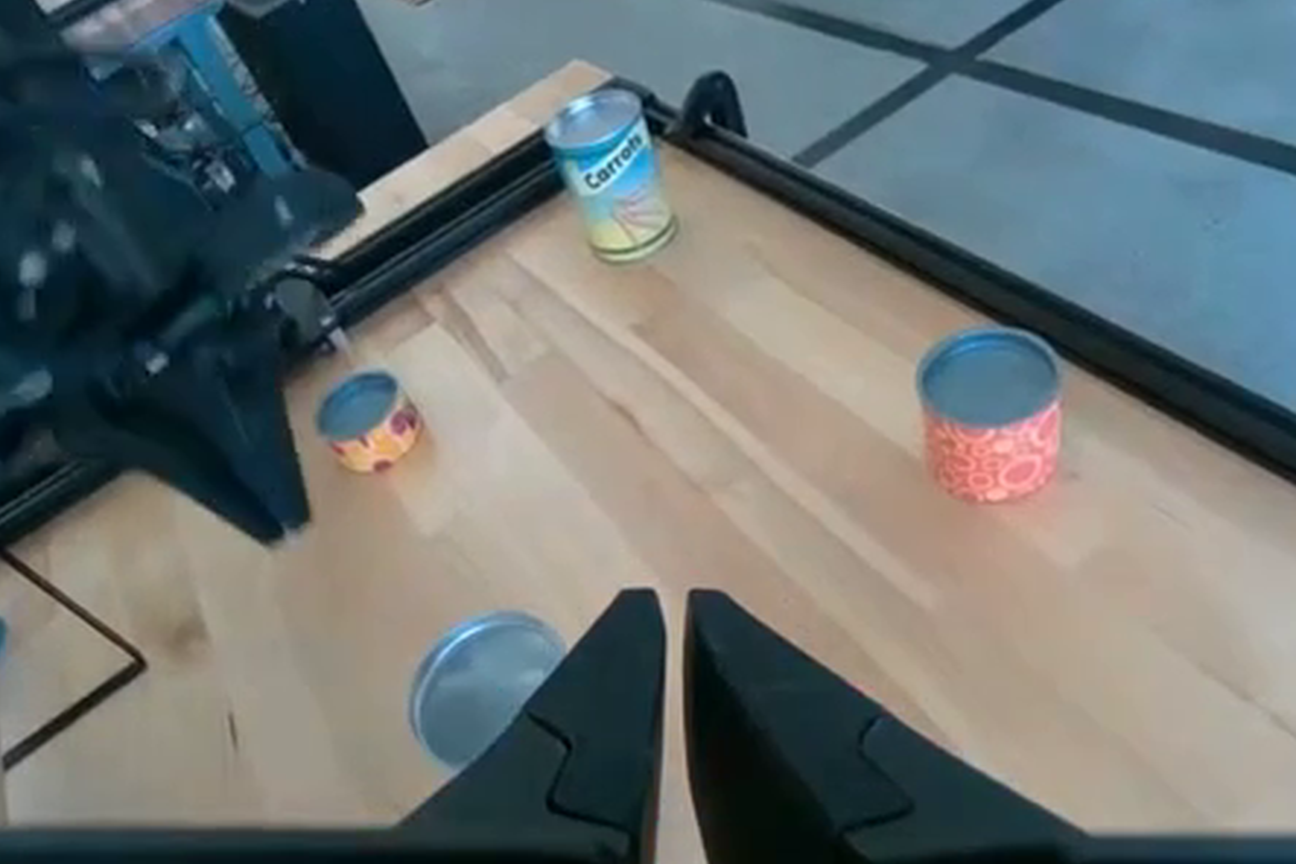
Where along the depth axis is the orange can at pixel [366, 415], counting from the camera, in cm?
Approx. 61.5 centimetres.
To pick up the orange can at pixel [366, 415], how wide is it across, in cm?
Approx. 5.7 centimetres.
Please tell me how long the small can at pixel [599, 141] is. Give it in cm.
Approx. 11.3 centimetres.
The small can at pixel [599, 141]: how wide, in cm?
Approx. 6.2 centimetres.
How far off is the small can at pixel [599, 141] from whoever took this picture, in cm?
Approx. 61.8 centimetres.
